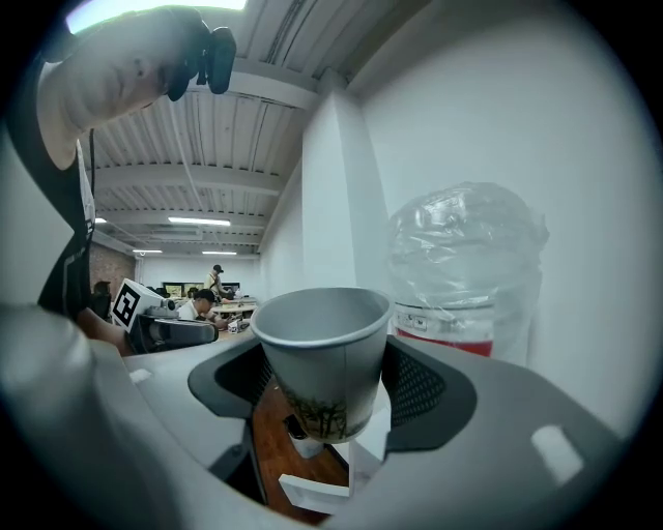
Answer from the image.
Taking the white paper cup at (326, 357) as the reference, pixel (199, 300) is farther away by 1.24 m.
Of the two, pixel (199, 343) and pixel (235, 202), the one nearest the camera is pixel (199, 343).
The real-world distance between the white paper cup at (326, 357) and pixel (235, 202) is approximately 3.71 m.
